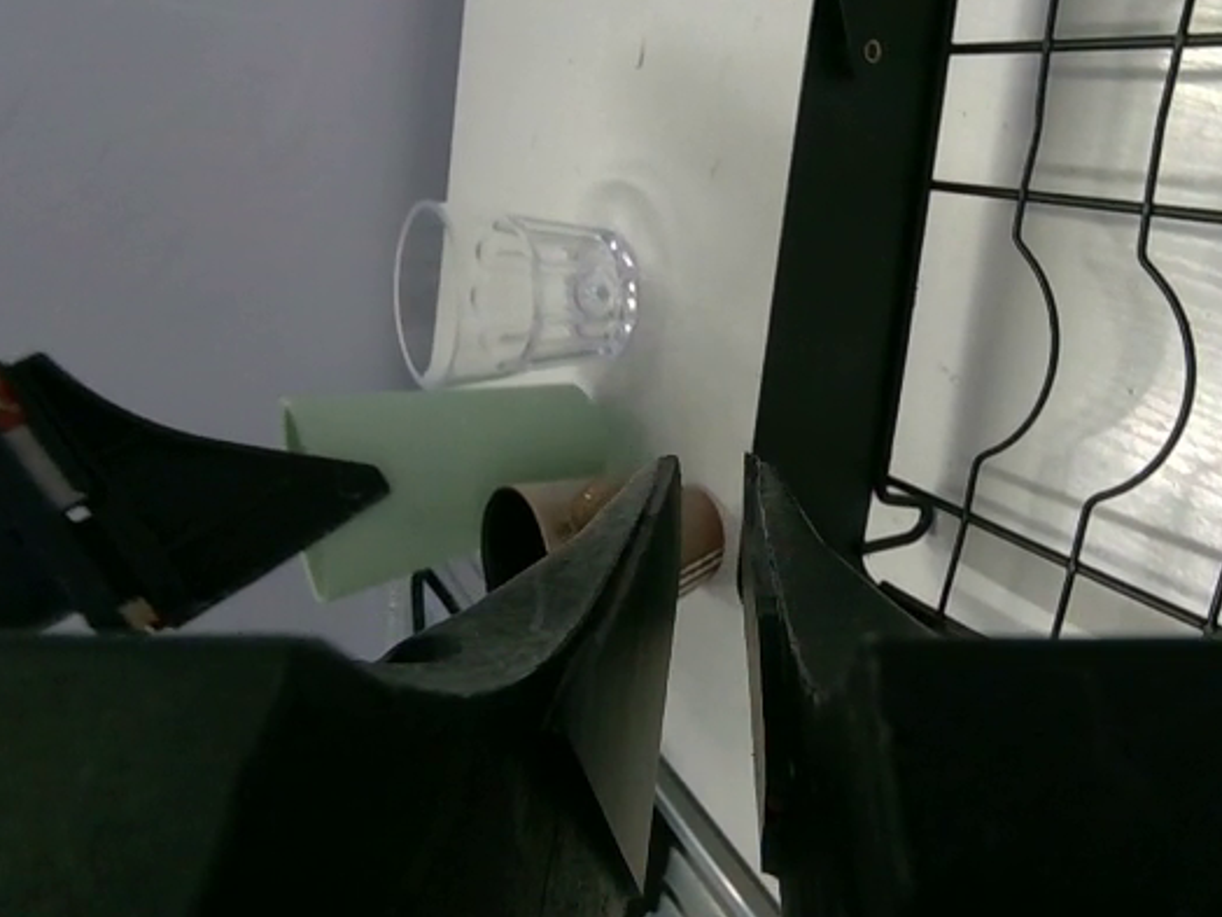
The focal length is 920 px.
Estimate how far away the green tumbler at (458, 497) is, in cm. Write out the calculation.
True span ≈ 7.6 cm
Edges: (441, 391), (468, 557)
Apparent span = sqrt((468 - 441)^2 + (557 - 391)^2) = 168 px
Distance = focal length * true span / apparent span = 920 * 7.6 / 168 = 41.6 cm
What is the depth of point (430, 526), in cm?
37.5
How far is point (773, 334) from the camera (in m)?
0.242
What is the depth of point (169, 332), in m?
0.583
